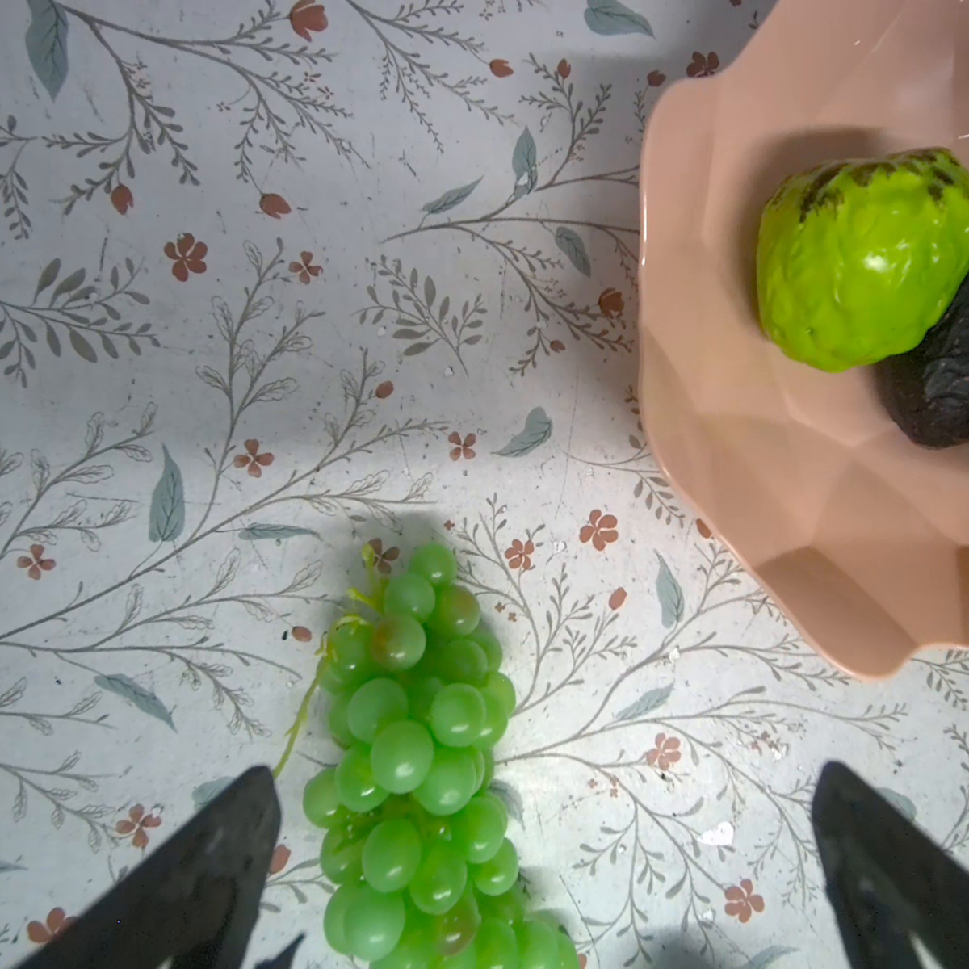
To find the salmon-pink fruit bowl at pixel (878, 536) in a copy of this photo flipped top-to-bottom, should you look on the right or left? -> Right.
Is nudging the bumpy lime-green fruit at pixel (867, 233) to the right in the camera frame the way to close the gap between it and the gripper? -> No.
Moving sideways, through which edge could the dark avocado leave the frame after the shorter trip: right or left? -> Right.
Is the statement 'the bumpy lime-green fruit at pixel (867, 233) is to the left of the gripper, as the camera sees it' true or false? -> False.
